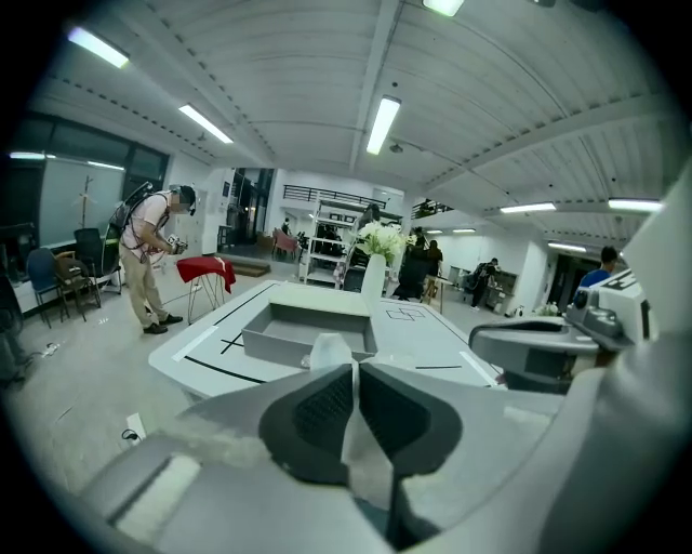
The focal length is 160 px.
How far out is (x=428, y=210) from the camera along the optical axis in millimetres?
4269

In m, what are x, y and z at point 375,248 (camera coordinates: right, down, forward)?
(0.093, -0.113, 0.549)

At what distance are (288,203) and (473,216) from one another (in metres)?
4.916

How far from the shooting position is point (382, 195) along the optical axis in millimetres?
3810

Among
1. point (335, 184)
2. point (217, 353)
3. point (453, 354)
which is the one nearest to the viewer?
point (217, 353)

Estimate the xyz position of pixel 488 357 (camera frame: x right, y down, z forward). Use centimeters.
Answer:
(11.3, 6.2, 10.1)

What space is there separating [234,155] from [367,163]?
9.836 feet

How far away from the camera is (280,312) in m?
0.356

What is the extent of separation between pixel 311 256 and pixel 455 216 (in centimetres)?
413.2

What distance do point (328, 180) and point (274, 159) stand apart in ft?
4.746

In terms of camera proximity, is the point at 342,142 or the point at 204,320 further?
the point at 342,142

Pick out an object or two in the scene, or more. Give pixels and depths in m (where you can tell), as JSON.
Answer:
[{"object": "person", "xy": [138, 252]}, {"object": "thin white sheet", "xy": [330, 352]}, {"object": "red seat", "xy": [205, 271], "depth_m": 1.164}]

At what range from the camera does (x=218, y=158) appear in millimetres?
2678

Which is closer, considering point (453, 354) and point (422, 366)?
point (422, 366)

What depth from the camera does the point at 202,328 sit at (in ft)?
0.916

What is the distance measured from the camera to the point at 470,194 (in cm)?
286.0

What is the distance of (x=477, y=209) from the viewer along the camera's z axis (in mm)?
3353

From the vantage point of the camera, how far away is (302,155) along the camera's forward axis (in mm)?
2918
